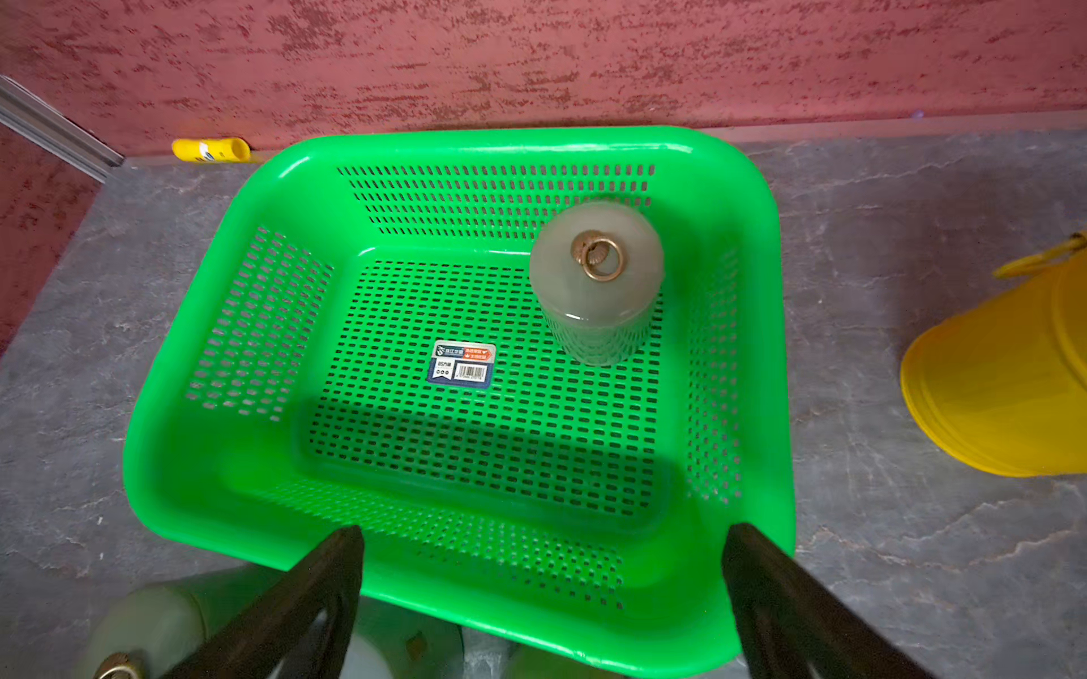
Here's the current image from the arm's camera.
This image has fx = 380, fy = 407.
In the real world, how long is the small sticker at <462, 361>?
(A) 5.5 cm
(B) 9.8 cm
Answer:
A
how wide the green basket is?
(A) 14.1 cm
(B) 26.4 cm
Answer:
B
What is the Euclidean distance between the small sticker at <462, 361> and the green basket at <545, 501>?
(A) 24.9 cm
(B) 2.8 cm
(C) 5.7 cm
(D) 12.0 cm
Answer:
D
